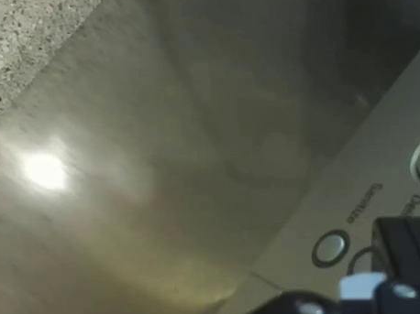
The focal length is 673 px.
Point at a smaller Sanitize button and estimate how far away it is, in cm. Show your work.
Pixel: (330, 248)
Edge pixels: (314, 264), (346, 233)
Apparent span = sqrt((346 - 314)^2 + (264 - 233)^2) = 45 px
True span ≈ 1.4 cm
Distance from the camera = focal length * true span / apparent span = 673 * 1.4 / 45 = 20.9 cm
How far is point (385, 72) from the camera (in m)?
0.277
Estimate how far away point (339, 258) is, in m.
0.198
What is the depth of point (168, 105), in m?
0.432
